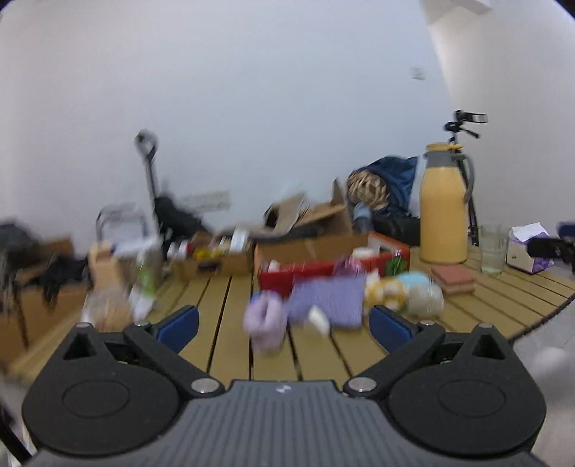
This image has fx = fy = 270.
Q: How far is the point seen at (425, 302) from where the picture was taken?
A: 0.36 m
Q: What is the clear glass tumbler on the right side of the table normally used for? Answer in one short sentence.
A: It is normally used for drinking from.
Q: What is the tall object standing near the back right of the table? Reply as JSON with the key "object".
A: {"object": "yellow thermos jug"}
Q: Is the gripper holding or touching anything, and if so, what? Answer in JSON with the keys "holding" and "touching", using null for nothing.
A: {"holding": null, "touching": null}
